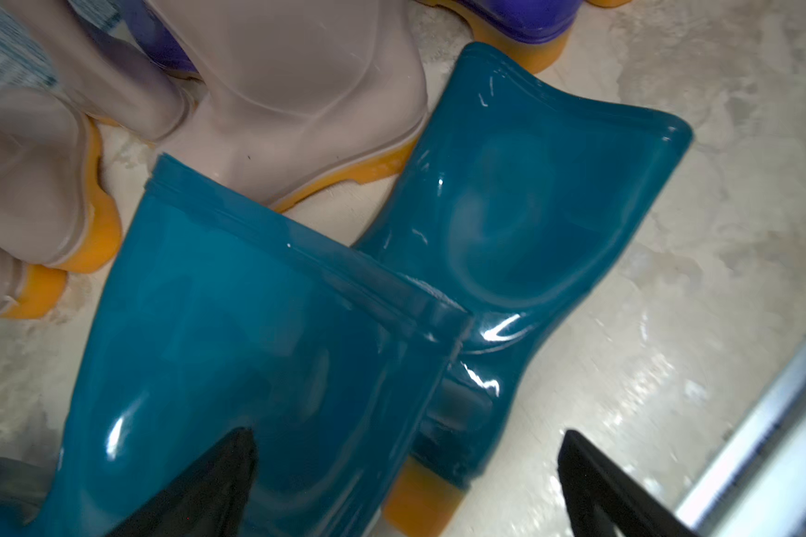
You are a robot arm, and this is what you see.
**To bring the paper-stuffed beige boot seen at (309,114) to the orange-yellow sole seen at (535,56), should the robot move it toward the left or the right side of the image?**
Right.

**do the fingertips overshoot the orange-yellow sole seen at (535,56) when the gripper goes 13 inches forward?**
Yes.

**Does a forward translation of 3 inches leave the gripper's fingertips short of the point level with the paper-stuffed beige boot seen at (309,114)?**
Yes.

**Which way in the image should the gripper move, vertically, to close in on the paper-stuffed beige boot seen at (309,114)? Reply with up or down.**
Up.

